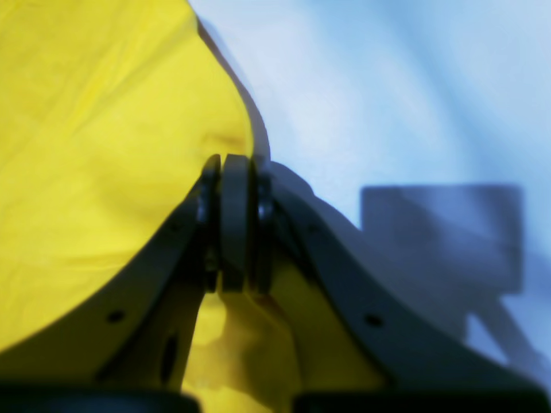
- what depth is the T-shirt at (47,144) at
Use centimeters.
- 14.2 cm
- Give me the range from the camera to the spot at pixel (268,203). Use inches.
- 3.6 in
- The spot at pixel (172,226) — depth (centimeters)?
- 8.2 cm
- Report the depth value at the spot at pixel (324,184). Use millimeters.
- 126 mm
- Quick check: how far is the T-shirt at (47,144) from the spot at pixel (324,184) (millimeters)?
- 132 mm
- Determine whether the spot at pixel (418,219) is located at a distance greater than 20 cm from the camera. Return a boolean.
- false
